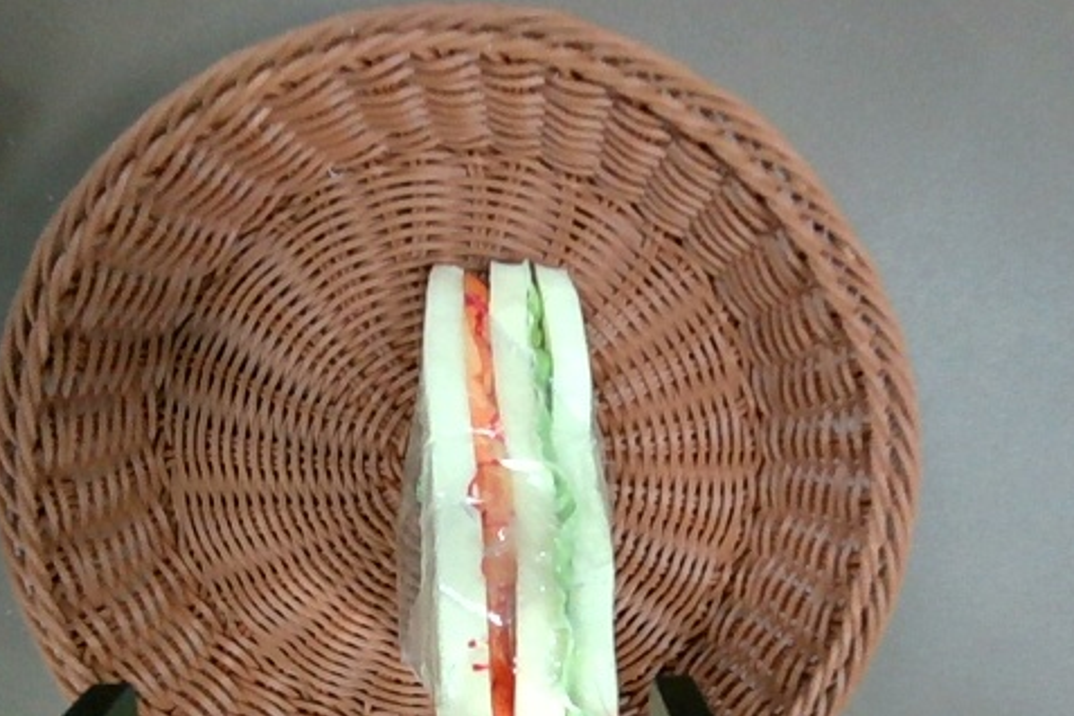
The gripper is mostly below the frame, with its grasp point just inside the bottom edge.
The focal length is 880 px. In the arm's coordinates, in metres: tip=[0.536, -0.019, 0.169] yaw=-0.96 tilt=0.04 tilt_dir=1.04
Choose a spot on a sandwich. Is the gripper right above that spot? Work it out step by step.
Sandwich: at (516, 512)
Where the gripper would land: (469, 580)
Error right in the picture ≈ 0.011 m
Error up in the picture ≈ 0.014 m
Picture right, in the arm's axes = (cos(yaw), sin(yaw)) = (cos(-0.96), sin(-0.96)) = (0.574, -0.819)
Picture up, in the arm's axes = (-sin(yaw), cos(yaw)) = (0.819, 0.574)
Move = error right * picture right + error up * picture up = 0.011 * (0.574, -0.819) + 0.014 * (0.819, 0.574) = (0.018, -0.001) m
Goal = tip + move = (0.536, -0.019) + (0.018, -0.001) = (0.554, -0.020) m
Length of the move = sqrt(0.018^2 + (-0.001)^2) = 0.018 m
Lined up (within 0.02 m)? 0.018 < 0.02, so yes
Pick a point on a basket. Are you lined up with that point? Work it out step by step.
Basket: at (197, 440)
Where the gripper would land: (469, 580)
Error right in the picture ≈ -0.104 m
Error up in the picture ≈ 0.021 m
Picture right, in the arm's axes = (cos(yaw), sin(yaw)) = (cos(-0.96), sin(-0.96)) = (0.574, -0.819)
Picture up, in the arm's axes = (-sin(yaw), cos(yaw)) = (0.819, 0.574)
Move = error right * picture right + error up * picture up = -0.104 * (0.574, -0.819) + 0.021 * (0.819, 0.574) = (-0.042, 0.097) m
Goal = tip + move = (0.536, -0.019) + (-0.042, 0.097) = (0.494, 0.078) m
Length of the move = sqrt((-0.042)^2 + 0.097^2) = 0.106 m
Lined up (within 0.02 m)? 0.106 >= 0.02, so no
